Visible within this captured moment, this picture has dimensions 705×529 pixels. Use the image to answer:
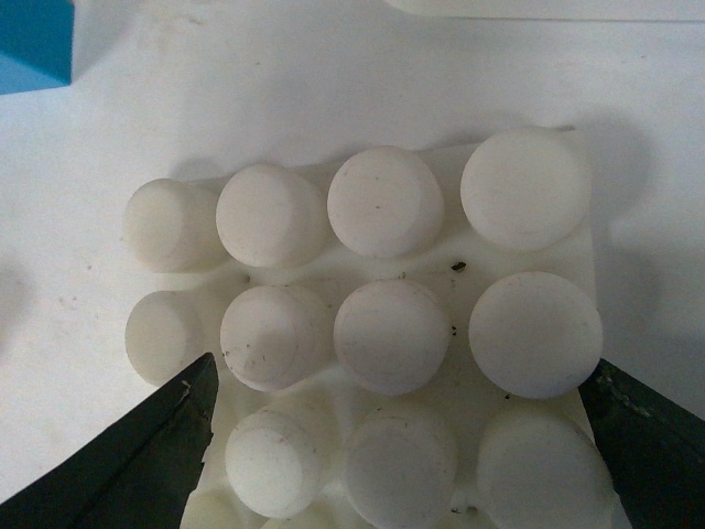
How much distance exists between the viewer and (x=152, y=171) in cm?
14.4

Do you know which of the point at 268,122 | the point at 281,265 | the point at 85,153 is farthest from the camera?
the point at 85,153

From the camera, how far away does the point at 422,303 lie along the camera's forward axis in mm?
92

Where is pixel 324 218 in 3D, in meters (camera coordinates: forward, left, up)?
(0.110, 0.007, 0.013)

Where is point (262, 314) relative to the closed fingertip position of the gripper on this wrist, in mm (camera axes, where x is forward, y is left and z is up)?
(1, 29, 12)

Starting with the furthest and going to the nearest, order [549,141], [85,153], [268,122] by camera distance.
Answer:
[85,153], [268,122], [549,141]

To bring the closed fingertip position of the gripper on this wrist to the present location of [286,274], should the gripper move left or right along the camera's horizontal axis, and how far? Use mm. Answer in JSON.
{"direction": "left", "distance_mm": 25}

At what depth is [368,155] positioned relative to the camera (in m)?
0.095

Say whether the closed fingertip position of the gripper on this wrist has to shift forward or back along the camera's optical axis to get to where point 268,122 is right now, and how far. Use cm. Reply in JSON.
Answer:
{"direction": "forward", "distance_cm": 3.0}

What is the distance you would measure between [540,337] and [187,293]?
8.9 cm

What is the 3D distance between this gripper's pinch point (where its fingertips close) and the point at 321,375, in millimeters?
20

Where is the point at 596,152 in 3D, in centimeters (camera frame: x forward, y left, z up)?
(10.4, -5.8, 2.8)

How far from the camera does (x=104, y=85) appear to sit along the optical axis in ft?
0.494

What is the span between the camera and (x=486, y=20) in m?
0.112

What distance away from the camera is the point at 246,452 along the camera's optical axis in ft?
0.328

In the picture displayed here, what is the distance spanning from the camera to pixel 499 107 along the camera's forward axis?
0.111 metres

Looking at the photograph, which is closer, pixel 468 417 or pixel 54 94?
pixel 468 417

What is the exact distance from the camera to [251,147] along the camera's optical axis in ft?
0.434

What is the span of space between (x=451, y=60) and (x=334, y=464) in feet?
0.353

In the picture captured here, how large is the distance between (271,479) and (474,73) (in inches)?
4.36

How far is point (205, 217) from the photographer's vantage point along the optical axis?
0.378 ft

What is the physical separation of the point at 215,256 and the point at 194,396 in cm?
4.3

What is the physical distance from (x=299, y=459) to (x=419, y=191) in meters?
0.064

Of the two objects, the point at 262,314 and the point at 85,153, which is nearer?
the point at 262,314

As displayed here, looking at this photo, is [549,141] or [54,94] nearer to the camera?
[549,141]

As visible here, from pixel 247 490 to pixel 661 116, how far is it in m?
0.128

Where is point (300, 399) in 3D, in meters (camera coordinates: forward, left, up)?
(0.110, 0.013, -0.033)
